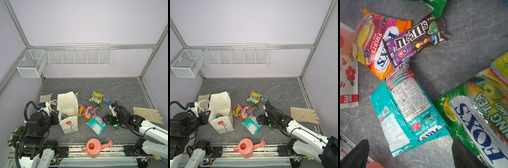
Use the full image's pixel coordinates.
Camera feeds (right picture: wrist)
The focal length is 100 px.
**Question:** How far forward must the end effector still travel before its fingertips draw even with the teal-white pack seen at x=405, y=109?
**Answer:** Approximately 0.070 m.

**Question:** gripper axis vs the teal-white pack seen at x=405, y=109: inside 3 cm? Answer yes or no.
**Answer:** Yes.

